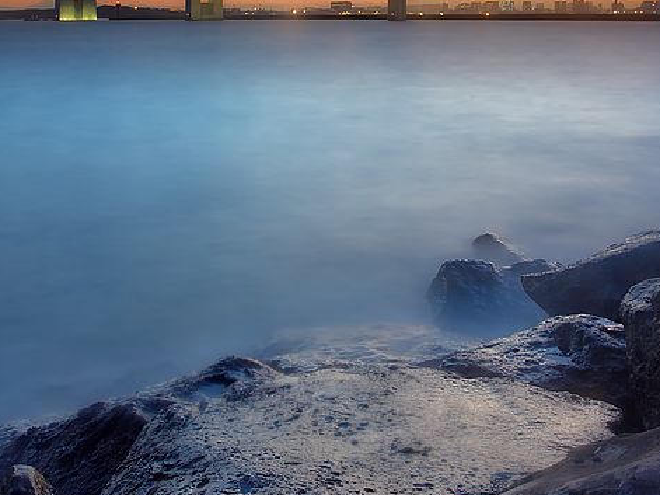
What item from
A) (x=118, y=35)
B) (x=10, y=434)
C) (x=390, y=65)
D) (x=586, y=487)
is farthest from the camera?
(x=118, y=35)

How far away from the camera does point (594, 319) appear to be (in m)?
4.06

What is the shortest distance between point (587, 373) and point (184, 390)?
1.50 m

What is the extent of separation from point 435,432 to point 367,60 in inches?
1461

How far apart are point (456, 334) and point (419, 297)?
1.27 metres

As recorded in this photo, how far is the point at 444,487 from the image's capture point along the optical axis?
2.51 meters

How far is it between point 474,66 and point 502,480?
108ft

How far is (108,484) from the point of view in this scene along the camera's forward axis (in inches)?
113

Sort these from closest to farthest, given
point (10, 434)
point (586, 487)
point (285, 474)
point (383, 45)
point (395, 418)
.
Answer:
point (586, 487)
point (285, 474)
point (395, 418)
point (10, 434)
point (383, 45)

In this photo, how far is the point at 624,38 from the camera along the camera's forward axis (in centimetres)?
5521

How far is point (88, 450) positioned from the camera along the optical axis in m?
3.44

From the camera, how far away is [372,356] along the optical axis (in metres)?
5.39

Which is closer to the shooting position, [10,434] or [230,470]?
[230,470]

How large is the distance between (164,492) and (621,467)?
1204mm

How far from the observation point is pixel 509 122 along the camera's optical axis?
719 inches

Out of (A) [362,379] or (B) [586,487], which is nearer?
(B) [586,487]

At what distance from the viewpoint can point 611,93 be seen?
23.4 m

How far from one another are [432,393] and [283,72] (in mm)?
30353

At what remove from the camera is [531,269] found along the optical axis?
6.28 m

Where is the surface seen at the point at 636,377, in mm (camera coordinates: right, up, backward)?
(1067, -452, -3425)

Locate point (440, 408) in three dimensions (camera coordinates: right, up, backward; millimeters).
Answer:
(351, -511, -3123)

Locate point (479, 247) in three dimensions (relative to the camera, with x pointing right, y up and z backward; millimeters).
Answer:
(1140, 2, -7461)

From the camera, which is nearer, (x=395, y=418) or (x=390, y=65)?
(x=395, y=418)
